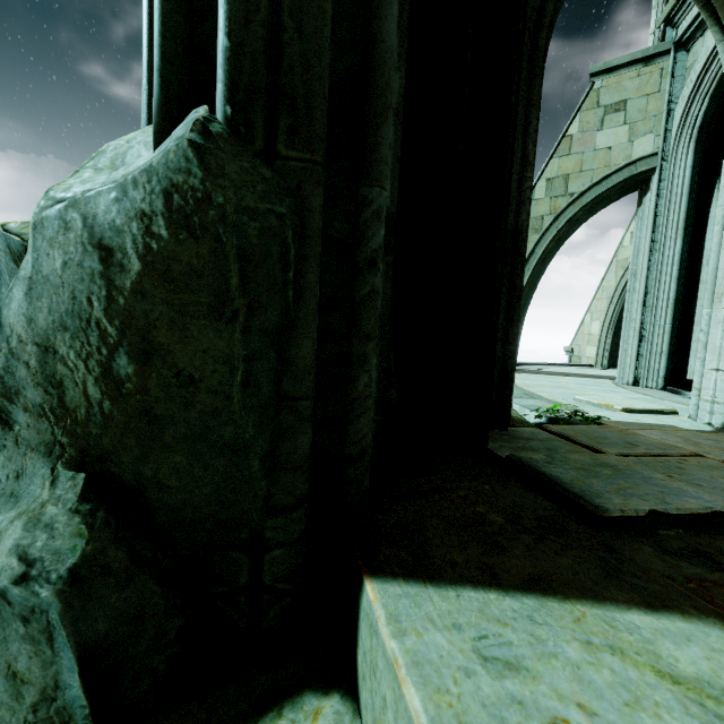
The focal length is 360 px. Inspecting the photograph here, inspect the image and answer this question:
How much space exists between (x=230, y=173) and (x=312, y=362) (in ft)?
1.74

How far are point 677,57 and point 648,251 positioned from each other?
3585 mm

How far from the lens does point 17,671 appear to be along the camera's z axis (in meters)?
0.85

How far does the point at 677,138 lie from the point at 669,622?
30.1ft

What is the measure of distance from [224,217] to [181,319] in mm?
281

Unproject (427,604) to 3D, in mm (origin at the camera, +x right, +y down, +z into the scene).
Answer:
(152, 567, 845)

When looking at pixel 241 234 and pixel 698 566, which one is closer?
pixel 241 234

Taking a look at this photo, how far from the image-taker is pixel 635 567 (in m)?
1.04

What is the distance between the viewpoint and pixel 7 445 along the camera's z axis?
40.6 inches

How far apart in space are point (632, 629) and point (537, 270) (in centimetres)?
878

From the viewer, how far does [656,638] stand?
2.53ft

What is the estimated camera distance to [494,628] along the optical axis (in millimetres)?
784

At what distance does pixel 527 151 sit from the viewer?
9.68ft

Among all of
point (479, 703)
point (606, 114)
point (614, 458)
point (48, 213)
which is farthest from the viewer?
point (606, 114)

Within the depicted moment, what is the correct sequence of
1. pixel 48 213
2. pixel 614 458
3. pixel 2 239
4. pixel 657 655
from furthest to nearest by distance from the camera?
1. pixel 614 458
2. pixel 2 239
3. pixel 48 213
4. pixel 657 655

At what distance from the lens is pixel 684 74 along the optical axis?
6742mm

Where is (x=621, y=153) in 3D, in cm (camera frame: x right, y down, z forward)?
(527, -424, 735)

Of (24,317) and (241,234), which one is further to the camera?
(24,317)

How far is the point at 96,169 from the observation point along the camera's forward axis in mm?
1168

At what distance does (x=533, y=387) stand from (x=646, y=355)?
9.37 ft

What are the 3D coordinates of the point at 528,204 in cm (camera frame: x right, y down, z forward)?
(138, -131, 300)

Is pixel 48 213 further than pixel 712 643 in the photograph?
Yes

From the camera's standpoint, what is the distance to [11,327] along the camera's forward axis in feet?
3.38
